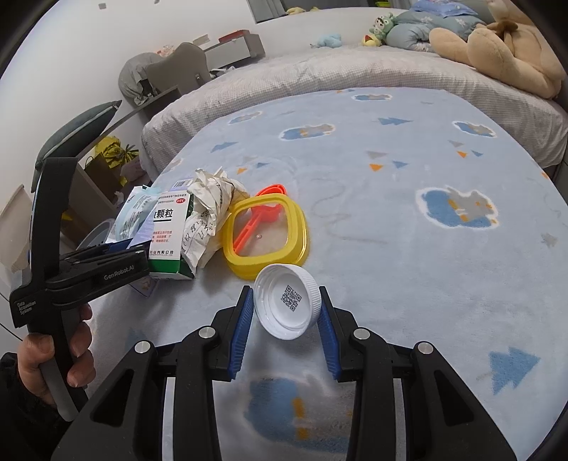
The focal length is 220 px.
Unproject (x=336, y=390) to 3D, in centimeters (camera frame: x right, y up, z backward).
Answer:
(3.0, -8.9, -10.2)

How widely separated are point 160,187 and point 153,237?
0.230 m

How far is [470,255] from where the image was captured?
0.404ft

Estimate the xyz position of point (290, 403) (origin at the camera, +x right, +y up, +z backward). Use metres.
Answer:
(0.004, -0.099, -0.103)

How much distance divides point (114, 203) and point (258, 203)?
3.198ft

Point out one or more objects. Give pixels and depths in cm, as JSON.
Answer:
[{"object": "blanket", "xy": [408, 231], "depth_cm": 15.6}, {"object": "medicine box", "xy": [169, 237], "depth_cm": 16.0}, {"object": "yellow square lid", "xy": [266, 234], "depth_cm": 19.5}, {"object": "white bottle cap", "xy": [288, 304], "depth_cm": 12.0}]

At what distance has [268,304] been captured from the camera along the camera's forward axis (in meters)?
0.122

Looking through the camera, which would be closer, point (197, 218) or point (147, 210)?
point (197, 218)

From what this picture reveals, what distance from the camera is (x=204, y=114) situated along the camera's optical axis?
0.531 metres

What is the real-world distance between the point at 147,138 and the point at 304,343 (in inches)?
31.64

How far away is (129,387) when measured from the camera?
0.149ft

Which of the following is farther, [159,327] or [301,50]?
[301,50]

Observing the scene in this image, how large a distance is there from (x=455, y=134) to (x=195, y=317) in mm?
399

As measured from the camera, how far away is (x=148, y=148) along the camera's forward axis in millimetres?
628

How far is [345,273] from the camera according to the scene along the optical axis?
0.150 metres

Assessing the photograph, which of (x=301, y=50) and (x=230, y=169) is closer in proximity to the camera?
(x=230, y=169)

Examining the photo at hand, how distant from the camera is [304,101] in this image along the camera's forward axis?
0.426 metres

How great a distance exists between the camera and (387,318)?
12.1 centimetres
